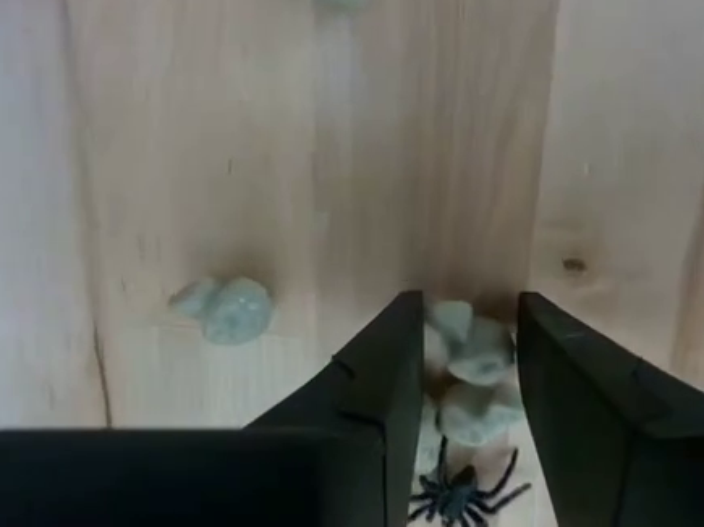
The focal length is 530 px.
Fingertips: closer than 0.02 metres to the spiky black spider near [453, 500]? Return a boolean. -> False
